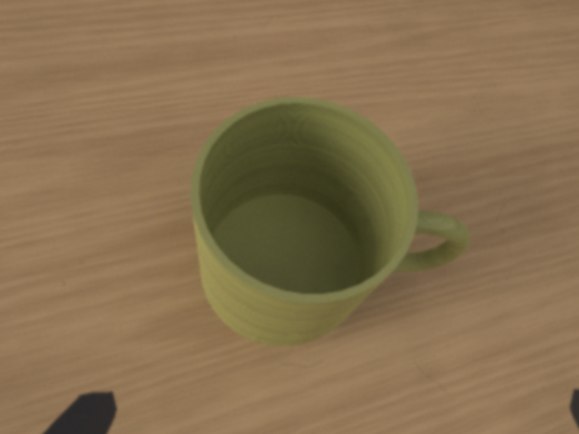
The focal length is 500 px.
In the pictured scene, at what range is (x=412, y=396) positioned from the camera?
9.64 inches

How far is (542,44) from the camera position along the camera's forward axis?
362 mm

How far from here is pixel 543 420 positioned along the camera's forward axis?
24.7 centimetres

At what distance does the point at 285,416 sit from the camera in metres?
0.235

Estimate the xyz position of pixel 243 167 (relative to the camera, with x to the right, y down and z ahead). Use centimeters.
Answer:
(-2.1, -2.3, 23.6)

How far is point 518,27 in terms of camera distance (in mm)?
366

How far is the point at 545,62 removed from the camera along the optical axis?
13.97 inches

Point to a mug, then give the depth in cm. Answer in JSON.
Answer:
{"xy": [306, 219], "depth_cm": 27.4}

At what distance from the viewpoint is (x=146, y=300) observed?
25.0cm

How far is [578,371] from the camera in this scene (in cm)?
26.0
